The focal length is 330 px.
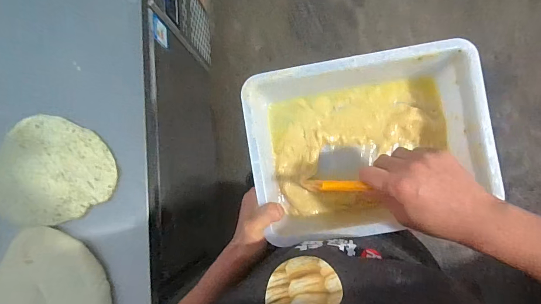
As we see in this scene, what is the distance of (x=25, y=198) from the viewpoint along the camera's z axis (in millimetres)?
779

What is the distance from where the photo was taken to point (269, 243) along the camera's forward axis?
1.447 ft

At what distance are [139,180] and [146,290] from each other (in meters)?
0.24

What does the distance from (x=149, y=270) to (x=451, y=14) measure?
5.361 ft

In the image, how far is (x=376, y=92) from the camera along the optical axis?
1.693 feet

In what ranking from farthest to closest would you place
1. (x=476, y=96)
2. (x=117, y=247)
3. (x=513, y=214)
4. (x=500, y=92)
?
(x=500, y=92), (x=117, y=247), (x=476, y=96), (x=513, y=214)

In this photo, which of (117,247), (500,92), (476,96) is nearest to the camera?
(476,96)

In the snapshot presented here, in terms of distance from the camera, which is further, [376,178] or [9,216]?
[9,216]

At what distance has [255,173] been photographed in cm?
44.6

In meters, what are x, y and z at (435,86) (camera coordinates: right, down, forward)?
(0.253, -0.100, 0.495)

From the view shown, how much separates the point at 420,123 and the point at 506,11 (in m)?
1.59

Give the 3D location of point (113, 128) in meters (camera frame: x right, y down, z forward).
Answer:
(-0.370, -0.056, 0.799)

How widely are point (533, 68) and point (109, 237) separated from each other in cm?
172.8

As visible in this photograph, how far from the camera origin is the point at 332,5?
62.42 inches

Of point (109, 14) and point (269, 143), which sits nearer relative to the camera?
point (269, 143)

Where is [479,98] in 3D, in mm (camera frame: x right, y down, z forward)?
(272, -70, 418)

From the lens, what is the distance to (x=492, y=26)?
1.46m

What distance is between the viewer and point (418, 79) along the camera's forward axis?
501 millimetres

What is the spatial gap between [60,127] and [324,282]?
0.73 m

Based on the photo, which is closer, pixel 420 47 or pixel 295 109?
pixel 420 47

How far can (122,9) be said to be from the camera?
811 mm

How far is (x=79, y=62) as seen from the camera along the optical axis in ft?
2.73

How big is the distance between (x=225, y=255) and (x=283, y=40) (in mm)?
1358
